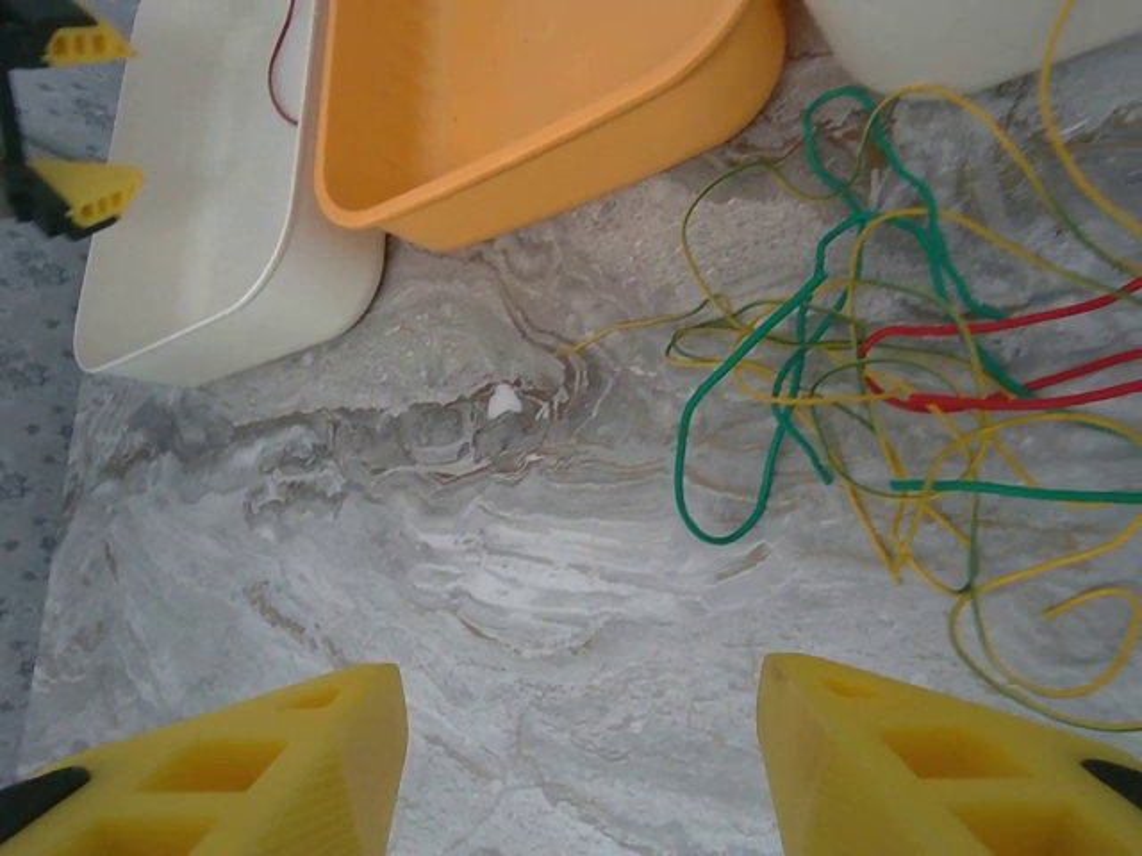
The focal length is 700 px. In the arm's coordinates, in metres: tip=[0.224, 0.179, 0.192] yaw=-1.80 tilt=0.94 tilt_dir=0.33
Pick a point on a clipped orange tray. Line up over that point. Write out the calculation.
Clipped orange tray: pixel (477, 116)
Spot straight below the gripper: (892, 662)
Gap right in the image ≈ -0.179 m
Gap up in the image ≈ 0.304 m
Image right, in the arm's axes = (cos(yaw), sin(yaw)) = (cos(-1.80), sin(-1.80)) = (-0.227, -0.974)
Image up, in the arm's axes = (-sin(yaw), cos(yaw)) = (0.974, -0.227)
Move = gap right · image right + gap up · image up = -0.179 · (-0.227, -0.974) + 0.304 · (0.974, -0.227) = (0.337, 0.105) m
Target = tip + move = (0.224, 0.179) + (0.337, 0.105) = (0.561, 0.284) m
Length of the move = √(0.337² + 0.105²) = 0.353 m
Lined up already (within 0.02 m)? 0.353 ≥ 0.02, so no
